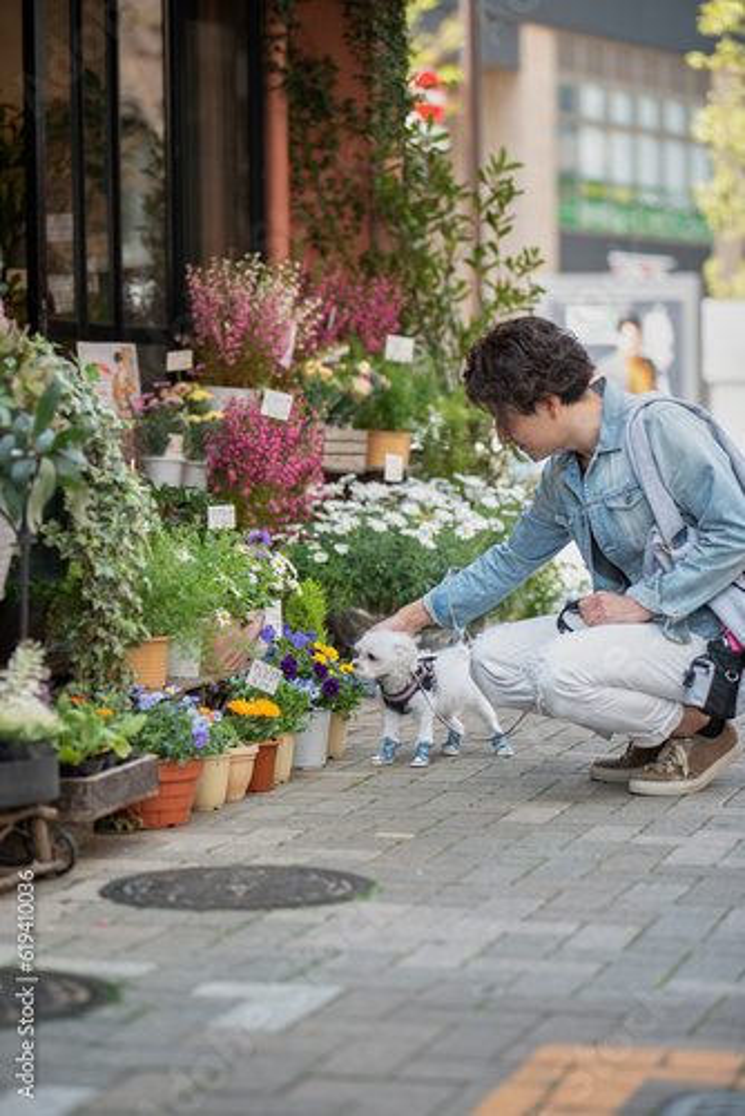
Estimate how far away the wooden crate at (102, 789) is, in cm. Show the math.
Edges: (57, 805), (158, 777)
Real span ≈ 30.2 cm
Apparent span = sqrt((158 - 57)^2 + (805 - 777)^2) = 105 px
Focal length ≈ 2690 px
Depth = focal length * real span / apparent span = 2690 * 30.2 / 105 = 773.7 cm
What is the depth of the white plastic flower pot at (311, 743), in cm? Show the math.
Edges: (315, 709), (310, 770)
Real span ≈ 23.6 cm
Apparent span = sqrt((315 - 310)^2 + (770 - 709)^2) = 61 px
Depth = focal length * real span / apparent span = 2690 * 23.6 / 61 = 1040.7 cm
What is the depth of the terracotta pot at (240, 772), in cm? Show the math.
Edges: (243, 745), (239, 800)
Real span ≈ 19.7 cm
Apparent span = sqrt((243 - 239)^2 + (800 - 745)^2) = 55 px
Depth = focal length * real span / apparent span = 2690 * 19.7 / 55 = 963.5 cm
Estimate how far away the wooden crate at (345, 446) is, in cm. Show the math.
Edges: (345, 427), (345, 473)
Real span ≈ 24.6 cm
Apparent span = 473 - 427 = 46 px
Depth = focal length * real span / apparent span = 2690 * 24.6 / 46 = 1438.6 cm
